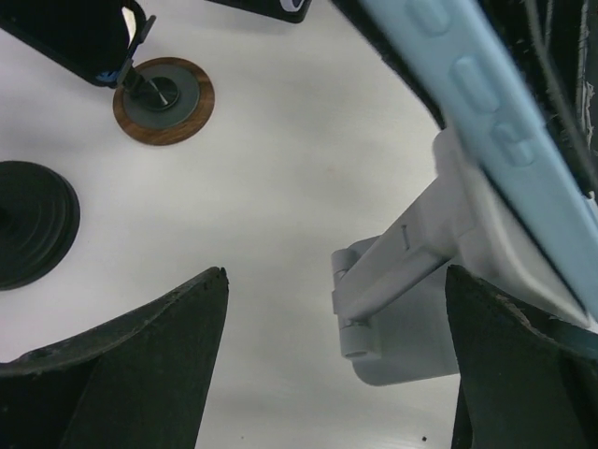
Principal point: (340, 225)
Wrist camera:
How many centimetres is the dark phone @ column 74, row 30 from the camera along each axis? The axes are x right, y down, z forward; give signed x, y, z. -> (-18.5, -13.5, 27.7)
